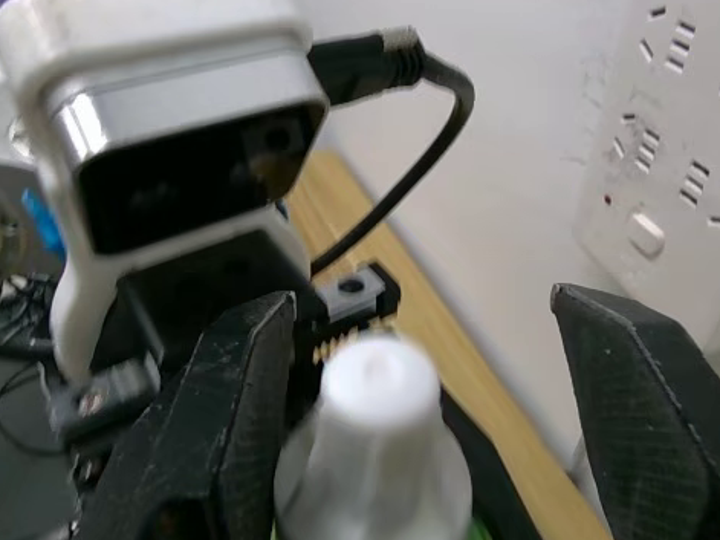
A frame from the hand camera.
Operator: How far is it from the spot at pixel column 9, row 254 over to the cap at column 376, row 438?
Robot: 16.7 cm.
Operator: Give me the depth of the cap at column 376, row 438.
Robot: 8.2 cm.
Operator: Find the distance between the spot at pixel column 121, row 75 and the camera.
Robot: 9.4 cm.
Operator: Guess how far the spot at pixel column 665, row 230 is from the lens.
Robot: 23.1 cm.
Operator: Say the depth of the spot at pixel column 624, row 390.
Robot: 7.7 cm.
